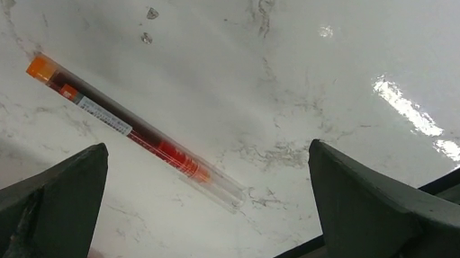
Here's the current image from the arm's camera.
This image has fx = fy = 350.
camera-to-orange cap @ (41,67) distance (inches):
6.7
the orange cap @ (41,67)_width (inches):
0.4
